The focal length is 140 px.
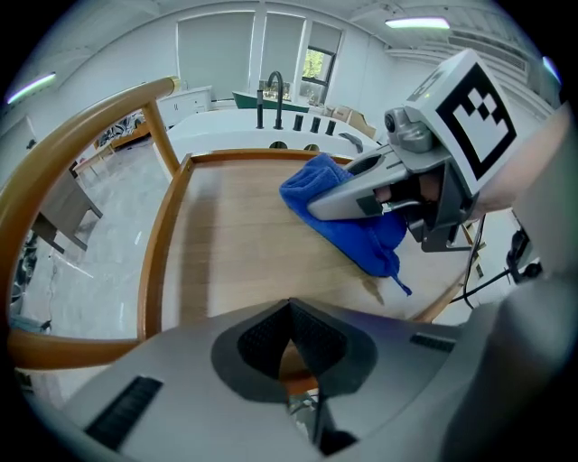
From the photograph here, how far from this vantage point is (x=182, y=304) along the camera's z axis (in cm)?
9.8

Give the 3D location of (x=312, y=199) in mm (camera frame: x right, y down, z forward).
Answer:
(26, -34, 140)

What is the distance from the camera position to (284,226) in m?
0.156

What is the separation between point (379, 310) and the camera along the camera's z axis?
0.127 metres

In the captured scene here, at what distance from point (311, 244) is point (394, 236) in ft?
0.293

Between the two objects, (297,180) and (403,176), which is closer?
(403,176)

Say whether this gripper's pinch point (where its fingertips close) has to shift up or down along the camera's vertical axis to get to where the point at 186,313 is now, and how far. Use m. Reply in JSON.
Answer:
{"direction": "down", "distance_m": 0.021}

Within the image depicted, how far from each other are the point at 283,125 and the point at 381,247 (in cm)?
83.8

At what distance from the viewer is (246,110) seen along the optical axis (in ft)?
3.008

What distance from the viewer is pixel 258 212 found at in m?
0.161

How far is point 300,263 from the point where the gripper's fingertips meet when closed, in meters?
0.035

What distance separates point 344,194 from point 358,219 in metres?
0.035

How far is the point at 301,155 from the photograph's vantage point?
9.01 inches

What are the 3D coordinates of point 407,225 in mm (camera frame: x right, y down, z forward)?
(120, -7, 111)

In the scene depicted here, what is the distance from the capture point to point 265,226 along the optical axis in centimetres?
15.2

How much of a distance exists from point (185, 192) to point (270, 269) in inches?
6.26

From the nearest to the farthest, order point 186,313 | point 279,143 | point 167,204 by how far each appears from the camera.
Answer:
point 186,313 < point 167,204 < point 279,143

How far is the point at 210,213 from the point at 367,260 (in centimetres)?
18.6

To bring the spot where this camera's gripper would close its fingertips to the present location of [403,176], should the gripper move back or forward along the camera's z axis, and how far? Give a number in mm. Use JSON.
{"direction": "back", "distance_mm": 37}

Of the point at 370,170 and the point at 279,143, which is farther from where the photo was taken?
the point at 279,143

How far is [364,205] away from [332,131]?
825 mm

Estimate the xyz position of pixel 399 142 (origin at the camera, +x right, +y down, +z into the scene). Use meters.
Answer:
(0.091, -0.073, 0.080)

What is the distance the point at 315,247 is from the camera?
0.147 metres

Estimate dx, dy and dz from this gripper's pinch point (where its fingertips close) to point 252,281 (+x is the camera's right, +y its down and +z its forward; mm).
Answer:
(-40, -8, 11)

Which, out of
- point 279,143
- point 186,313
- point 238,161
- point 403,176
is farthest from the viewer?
point 279,143

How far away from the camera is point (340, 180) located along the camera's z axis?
0.425 feet

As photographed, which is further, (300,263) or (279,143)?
(279,143)
